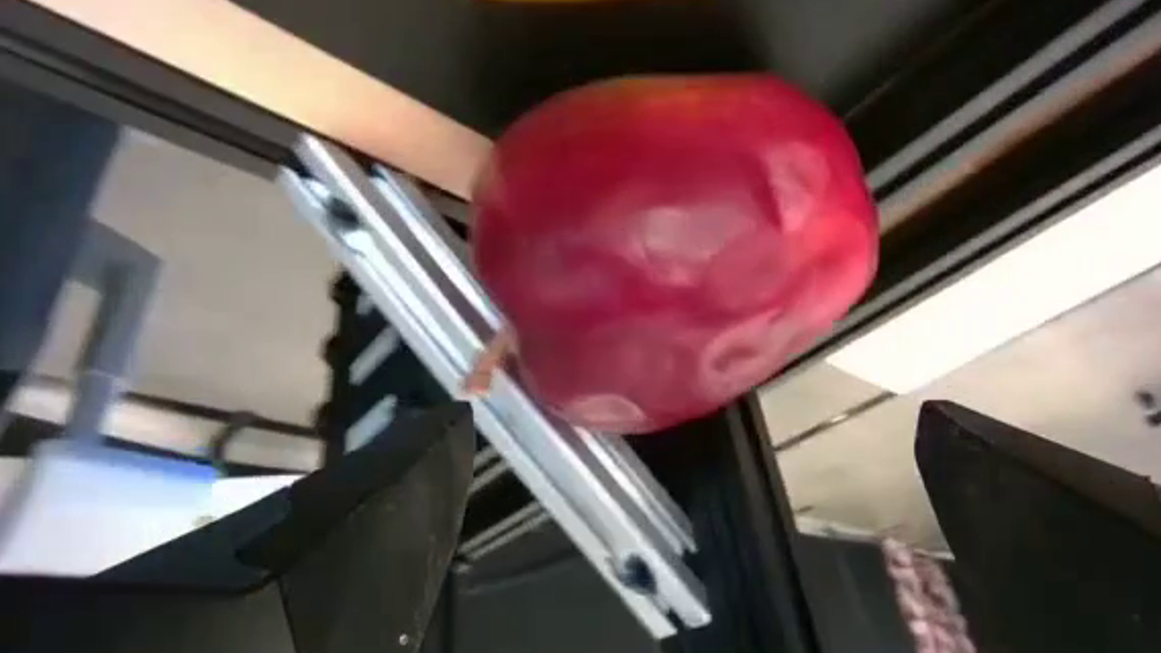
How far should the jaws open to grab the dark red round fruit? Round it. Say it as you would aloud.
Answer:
eight centimetres
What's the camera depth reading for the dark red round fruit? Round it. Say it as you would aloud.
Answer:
twelve centimetres
